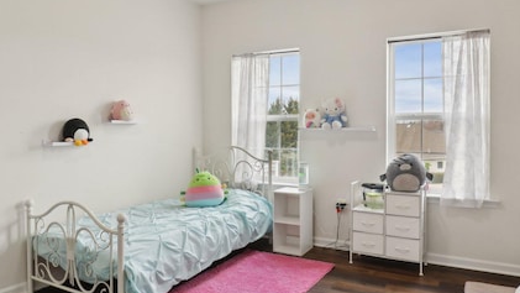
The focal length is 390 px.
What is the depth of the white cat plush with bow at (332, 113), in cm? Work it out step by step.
Edges: (334, 98), (334, 129)
Actual span ≈ 30.5 cm
Span in the image = 129 - 98 = 31 px
Depth = focal length × actual span / span in the image = 390 × 30.5 / 31 = 383.7 cm
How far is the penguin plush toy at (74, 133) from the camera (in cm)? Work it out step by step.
Edges: (60, 132), (90, 132)
Actual span ≈ 24.3 cm
Span in the image = 90 - 60 = 30 px
Depth = focal length × actual span / span in the image = 390 × 24.3 / 30 = 315.9 cm
